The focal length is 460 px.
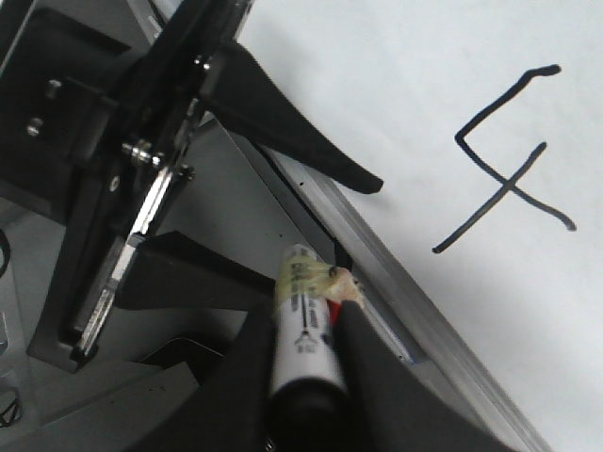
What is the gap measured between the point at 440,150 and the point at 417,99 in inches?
1.05

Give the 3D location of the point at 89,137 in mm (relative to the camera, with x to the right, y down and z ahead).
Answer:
(-66, -24, 141)

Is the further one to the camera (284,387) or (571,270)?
(571,270)

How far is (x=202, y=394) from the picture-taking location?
0.075 metres

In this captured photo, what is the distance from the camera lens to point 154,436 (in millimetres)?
64

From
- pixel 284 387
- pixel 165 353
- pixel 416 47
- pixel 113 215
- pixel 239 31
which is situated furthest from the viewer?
pixel 165 353

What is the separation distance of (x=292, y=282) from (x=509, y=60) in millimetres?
137

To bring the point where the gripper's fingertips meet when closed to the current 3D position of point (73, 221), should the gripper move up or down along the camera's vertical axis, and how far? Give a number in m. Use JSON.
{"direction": "up", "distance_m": 0.030}

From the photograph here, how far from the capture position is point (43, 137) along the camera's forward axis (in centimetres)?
14.6

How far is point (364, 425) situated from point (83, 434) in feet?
2.082

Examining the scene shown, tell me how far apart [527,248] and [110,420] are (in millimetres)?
624

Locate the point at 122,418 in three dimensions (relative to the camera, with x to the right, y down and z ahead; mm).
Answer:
(-255, 283, 650)

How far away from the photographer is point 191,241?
6.85 inches

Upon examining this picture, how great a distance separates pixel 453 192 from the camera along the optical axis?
0.713 ft

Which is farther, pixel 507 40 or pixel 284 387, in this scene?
pixel 507 40

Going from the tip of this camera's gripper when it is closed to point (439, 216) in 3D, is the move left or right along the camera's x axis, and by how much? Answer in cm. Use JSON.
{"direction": "right", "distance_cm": 6.4}

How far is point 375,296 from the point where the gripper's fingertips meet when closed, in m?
0.145

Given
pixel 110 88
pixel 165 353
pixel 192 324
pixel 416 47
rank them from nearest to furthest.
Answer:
pixel 110 88 → pixel 416 47 → pixel 165 353 → pixel 192 324

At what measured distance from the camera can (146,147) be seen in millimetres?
157

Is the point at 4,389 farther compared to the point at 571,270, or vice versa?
the point at 4,389

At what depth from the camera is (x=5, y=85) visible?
0.144 metres

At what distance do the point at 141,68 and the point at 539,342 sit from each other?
19.4cm

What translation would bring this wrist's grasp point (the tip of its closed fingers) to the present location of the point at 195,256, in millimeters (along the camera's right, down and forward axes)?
(-41, -17, 52)

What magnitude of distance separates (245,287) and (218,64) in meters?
0.084

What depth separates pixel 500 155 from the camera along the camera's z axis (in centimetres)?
20.1

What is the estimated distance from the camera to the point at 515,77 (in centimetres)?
19.1

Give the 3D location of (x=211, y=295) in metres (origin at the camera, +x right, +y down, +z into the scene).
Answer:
(-0.036, 0.030, 0.176)
